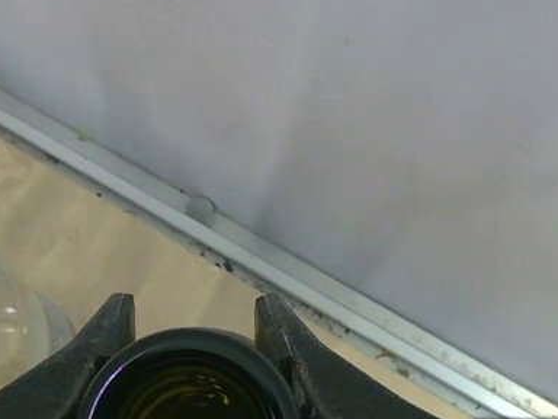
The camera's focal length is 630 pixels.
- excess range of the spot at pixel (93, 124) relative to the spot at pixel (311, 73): 17.2 centimeters
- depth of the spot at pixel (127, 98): 35.5 centimeters
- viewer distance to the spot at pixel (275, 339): 12.1 centimeters
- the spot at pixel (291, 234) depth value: 39.4 centimeters
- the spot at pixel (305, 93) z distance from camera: 25.7 centimeters
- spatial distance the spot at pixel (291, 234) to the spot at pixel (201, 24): 17.0 centimeters
